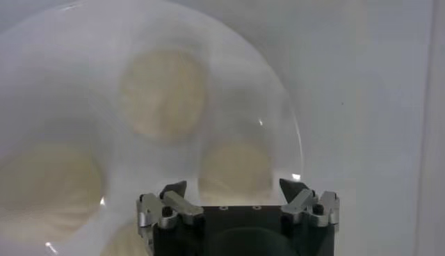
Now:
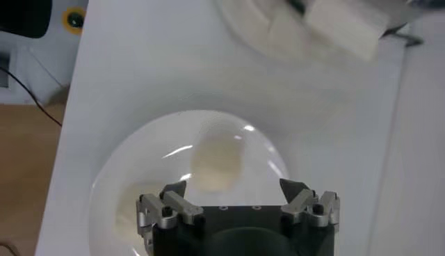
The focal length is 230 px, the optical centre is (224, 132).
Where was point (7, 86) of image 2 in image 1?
out of view
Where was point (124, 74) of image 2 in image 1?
out of view
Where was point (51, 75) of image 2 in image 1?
out of view
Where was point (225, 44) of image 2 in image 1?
out of view
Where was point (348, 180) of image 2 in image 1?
[380, 102]
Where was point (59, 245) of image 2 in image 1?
out of view
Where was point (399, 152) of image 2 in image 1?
out of view
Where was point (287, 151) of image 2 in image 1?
[282, 66]
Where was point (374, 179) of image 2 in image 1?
[418, 97]
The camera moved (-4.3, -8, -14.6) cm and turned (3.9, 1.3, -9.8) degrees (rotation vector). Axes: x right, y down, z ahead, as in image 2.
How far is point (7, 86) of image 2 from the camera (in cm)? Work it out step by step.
Match in image 1: out of view, so can't triangulate
Depth ≈ 72.1 cm
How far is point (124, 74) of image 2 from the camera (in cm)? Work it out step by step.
Match in image 1: out of view, so can't triangulate
Depth ≈ 33.2 cm
